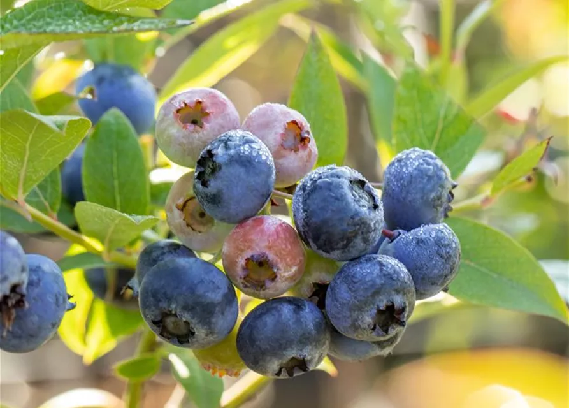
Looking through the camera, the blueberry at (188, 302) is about six inches away.
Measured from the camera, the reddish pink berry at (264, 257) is six inches away.
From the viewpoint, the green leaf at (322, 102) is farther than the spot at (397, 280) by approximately two inches.
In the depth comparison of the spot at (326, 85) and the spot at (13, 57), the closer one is the spot at (13, 57).
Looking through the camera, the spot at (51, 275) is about six inches away.
